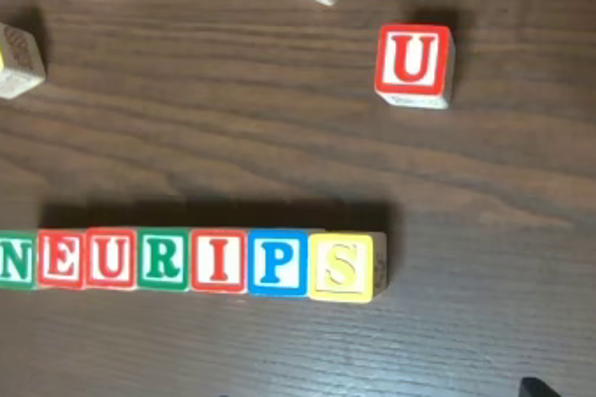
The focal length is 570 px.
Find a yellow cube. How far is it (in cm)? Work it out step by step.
Location: (345, 255)
Endpoints: (346, 300), (348, 234)
Apparent span = sqrt((348 - 346)^2 + (300 - 234)^2) = 66 px
Actual span: about 3.0 cm
Depth = focal length * actual span / apparent span = 570 * 3.0 / 66 = 25.9 cm
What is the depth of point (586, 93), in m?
0.256
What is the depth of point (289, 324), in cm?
29.5
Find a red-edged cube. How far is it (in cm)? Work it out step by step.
Location: (415, 46)
Endpoints: (412, 105), (418, 24)
Apparent span = sqrt((418 - 412)^2 + (105 - 24)^2) = 81 px
Actual span: about 3.4 cm
Depth = focal length * actual span / apparent span = 570 * 3.4 / 81 = 23.9 cm
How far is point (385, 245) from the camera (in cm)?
27.8
